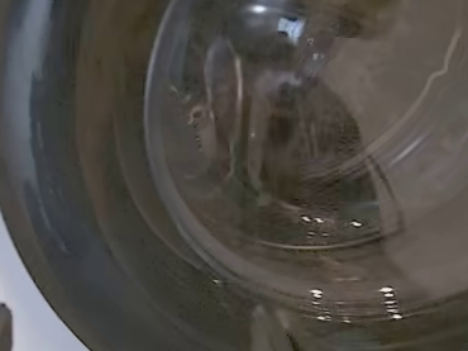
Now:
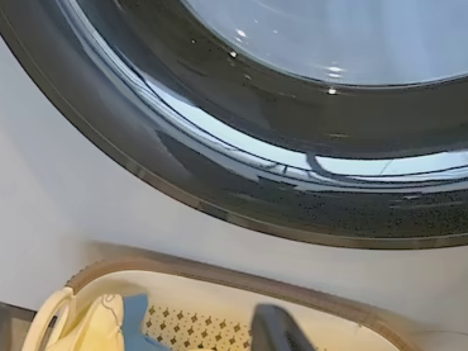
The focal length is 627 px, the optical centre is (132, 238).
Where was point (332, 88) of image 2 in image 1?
[360, 316]
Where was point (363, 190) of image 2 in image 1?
out of view
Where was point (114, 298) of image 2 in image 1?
out of view
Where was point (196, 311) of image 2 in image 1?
out of view
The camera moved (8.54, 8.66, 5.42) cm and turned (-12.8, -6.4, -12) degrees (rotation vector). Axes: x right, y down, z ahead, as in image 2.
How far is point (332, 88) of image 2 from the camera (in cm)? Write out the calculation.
Same point in image 1: (360, 316)
Lens distortion: small
Without the rotation = (360, 316) rotated by (12.8, 6.4, 12) degrees = (432, 232)
Disparity in y = 232 − 88 = 144 px
Pixels from centre = 232 − 238 = -6 px
Depth = (focal length × move down − pixels from centre × move ahead) ÷ disparity = (627 × 8.66 − (-6) × 5.42) ÷ 144 = (5429.82 − (-32.52)) ÷ 144 = 5462.34 ÷ 144 = 37.9 cm
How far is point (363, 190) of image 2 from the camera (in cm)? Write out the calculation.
Same point in image 1: out of view, so can't triangulate
Estimated depth ≈ 38.8 cm
